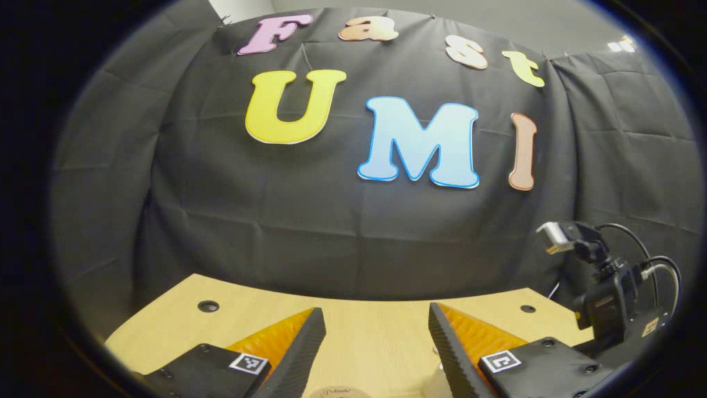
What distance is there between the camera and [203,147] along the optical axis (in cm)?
70.0

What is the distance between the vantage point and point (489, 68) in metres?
0.715

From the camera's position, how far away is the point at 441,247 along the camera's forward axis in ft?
2.307

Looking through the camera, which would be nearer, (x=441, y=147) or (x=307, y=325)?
(x=307, y=325)

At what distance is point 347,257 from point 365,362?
1.350 ft

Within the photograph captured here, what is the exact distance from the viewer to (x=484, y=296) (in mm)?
601

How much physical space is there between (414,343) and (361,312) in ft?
0.613

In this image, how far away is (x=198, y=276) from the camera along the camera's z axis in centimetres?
55.3

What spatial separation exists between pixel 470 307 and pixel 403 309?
0.702 ft

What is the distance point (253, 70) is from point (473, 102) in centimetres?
93.6

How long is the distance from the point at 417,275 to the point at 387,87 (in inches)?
31.34

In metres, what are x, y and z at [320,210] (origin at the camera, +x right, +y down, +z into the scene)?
(-0.109, 0.043, 0.719)

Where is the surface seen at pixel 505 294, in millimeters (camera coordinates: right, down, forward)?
(558, 404, 607)

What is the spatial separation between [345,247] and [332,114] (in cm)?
53.0

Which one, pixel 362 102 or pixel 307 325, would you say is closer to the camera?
pixel 307 325

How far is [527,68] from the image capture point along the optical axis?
0.699 m

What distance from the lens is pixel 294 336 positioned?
0.099 meters

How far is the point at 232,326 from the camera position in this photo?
0.364 metres

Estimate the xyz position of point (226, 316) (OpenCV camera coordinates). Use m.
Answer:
(-0.320, 0.313, 0.399)

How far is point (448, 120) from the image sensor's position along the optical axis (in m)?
0.718
